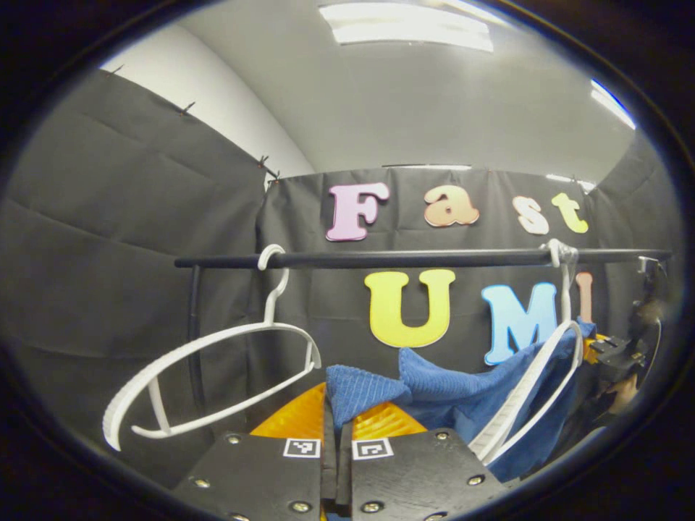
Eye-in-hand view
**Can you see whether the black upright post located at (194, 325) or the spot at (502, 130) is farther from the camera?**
The spot at (502, 130) is more distant.

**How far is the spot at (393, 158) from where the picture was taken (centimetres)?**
I'd say 234.3 cm.

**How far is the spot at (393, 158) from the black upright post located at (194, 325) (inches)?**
About 103.4 in, straight-line.

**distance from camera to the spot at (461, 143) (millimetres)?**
Depth: 1901 mm.

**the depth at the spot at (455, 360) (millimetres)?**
Its depth is about 597 mm.

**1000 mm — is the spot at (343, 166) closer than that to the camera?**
No

